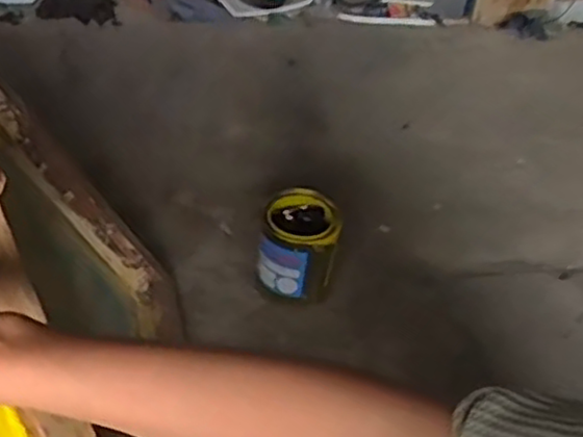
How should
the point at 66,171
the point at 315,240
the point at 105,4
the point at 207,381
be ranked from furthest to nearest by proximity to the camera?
the point at 105,4 → the point at 315,240 → the point at 66,171 → the point at 207,381

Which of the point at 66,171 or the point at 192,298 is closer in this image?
the point at 66,171

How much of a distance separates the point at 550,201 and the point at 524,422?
1207 mm

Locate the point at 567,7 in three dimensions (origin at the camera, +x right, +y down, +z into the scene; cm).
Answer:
(81.8, -62.3, 218.3)

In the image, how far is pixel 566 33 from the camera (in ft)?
6.646

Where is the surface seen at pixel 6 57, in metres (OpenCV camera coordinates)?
(-0.523, -0.295, 1.362)

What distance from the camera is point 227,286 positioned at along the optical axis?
1.011m

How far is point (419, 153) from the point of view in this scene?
55.52 inches

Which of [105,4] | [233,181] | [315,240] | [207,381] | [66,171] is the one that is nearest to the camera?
[207,381]

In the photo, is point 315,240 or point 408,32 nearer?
point 315,240

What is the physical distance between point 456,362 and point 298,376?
73.5cm

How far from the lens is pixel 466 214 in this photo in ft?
4.183

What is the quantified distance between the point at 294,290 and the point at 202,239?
16.9cm

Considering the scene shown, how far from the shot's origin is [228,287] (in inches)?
39.79

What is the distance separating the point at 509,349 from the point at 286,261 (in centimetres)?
35.8

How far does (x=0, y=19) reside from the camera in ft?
4.998

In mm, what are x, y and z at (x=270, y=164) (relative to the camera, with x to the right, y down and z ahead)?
(-39, -97, 1333)

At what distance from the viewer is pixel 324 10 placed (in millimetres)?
1707

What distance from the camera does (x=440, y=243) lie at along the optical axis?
48.48 inches

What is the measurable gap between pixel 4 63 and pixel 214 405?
3.942 feet

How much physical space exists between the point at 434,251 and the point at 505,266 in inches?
4.82

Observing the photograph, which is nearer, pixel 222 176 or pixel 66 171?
pixel 66 171

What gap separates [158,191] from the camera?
4.570 feet
